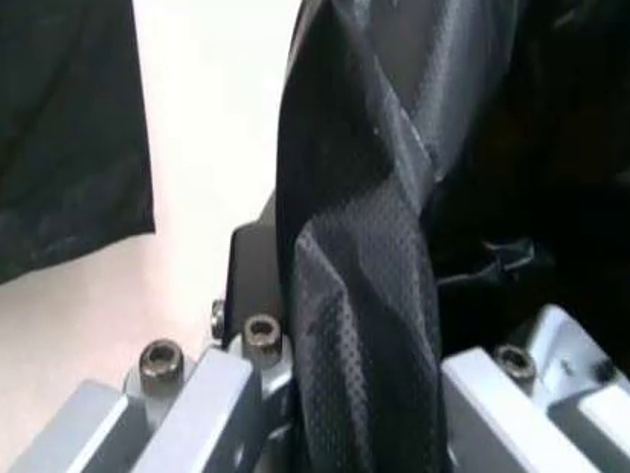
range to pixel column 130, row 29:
32 centimeters.
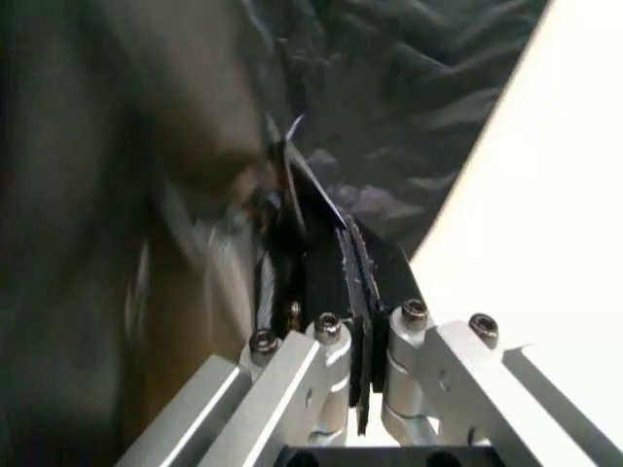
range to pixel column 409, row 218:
26 centimeters.
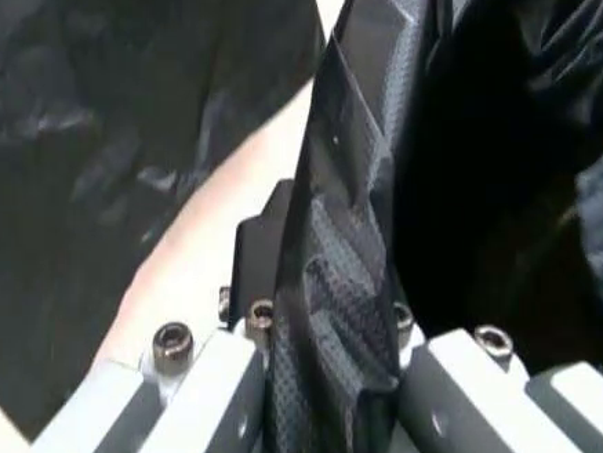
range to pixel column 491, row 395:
7 centimeters.
